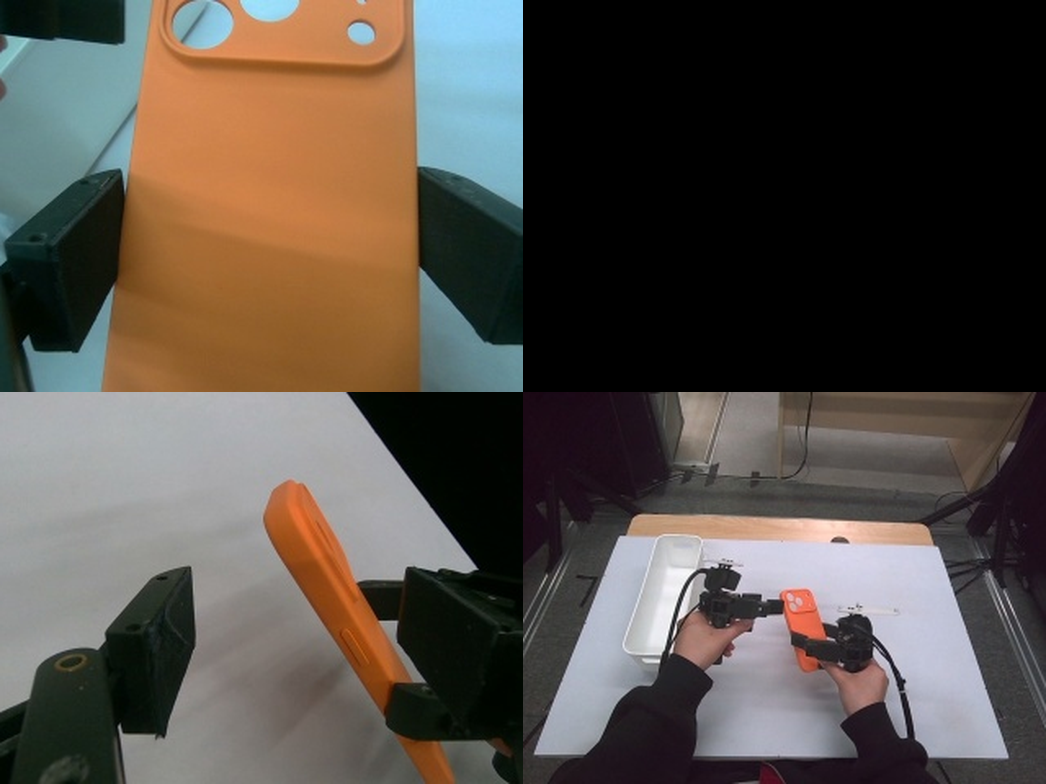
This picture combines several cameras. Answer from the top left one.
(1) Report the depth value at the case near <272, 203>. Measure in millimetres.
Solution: around 83 mm
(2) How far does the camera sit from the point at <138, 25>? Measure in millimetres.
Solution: around 282 mm
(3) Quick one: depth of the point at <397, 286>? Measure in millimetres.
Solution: around 81 mm
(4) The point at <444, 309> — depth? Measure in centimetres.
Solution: around 13.9 cm
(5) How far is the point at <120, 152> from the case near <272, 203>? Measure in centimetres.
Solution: around 23.8 cm
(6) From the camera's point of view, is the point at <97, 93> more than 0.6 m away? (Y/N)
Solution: N
